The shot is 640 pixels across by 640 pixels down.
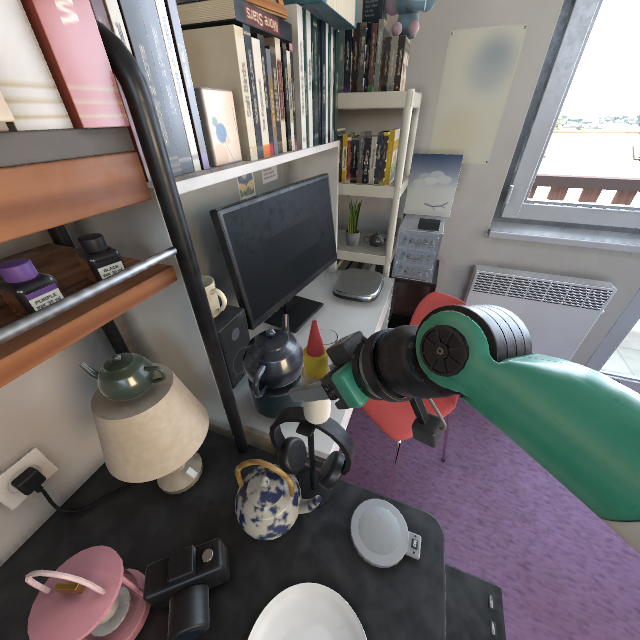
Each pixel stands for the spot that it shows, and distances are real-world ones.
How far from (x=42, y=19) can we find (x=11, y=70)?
5.2 cm

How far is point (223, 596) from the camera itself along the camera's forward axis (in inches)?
20.27

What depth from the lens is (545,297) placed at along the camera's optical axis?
1447 mm

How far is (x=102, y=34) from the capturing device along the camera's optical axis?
296 mm

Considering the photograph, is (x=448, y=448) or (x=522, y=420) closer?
(x=522, y=420)

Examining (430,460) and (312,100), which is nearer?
(312,100)

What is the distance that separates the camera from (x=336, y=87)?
102.3 cm

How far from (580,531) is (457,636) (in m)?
0.938

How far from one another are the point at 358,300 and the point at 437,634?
954mm

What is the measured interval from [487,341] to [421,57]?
153.4cm

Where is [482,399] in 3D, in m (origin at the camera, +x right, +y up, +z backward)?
(0.101, -0.049, -0.180)

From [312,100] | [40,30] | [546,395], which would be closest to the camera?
[546,395]

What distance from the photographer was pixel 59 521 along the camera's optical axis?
0.613 metres

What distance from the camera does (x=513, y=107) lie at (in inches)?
46.75

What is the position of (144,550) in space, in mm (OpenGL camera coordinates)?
(-344, -452, -571)

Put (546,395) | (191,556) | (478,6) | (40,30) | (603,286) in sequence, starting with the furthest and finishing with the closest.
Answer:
(603,286), (478,6), (191,556), (40,30), (546,395)

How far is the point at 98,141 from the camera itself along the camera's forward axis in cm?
31.2

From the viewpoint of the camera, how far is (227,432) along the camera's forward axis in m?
0.819

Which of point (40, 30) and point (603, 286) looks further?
point (603, 286)

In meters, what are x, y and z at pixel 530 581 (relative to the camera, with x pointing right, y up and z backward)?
(0.792, -0.984, -1.095)

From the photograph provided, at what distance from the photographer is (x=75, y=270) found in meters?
0.428

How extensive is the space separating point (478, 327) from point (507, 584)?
1467 millimetres

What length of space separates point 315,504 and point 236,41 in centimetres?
90.0
